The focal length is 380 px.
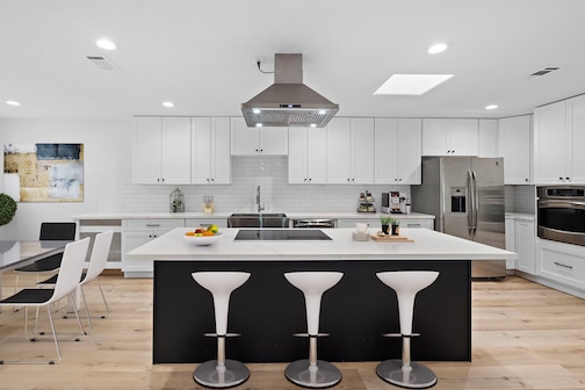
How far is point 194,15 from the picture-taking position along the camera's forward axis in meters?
2.29

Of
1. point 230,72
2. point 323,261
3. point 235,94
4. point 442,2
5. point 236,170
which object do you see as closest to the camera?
point 442,2

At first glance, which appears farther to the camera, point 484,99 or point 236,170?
point 236,170

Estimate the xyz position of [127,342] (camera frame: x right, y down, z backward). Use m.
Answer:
(-1.39, 1.24, -3.12)

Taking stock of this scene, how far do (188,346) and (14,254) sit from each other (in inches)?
66.6

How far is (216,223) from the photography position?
535 centimetres

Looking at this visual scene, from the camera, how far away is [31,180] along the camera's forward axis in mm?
5667

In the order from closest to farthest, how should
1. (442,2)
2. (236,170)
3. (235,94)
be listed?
(442,2), (235,94), (236,170)

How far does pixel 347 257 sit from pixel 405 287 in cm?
43

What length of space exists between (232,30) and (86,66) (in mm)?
1569

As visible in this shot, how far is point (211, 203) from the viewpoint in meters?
5.72

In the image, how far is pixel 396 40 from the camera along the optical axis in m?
2.74

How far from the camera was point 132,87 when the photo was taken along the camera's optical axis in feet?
12.8

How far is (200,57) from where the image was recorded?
3.02 m

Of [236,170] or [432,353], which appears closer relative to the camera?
[432,353]

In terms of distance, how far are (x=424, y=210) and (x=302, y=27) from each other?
4.01 m

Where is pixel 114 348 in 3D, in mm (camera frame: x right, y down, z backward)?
(-1446, 1243, -3010)

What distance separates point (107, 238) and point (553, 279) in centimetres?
528

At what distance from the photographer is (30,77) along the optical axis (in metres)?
3.46

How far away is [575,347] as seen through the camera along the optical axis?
326cm

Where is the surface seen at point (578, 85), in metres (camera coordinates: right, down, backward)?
(2.96, -1.15, -4.07)

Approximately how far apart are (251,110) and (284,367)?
1920mm

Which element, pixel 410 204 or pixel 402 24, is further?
pixel 410 204
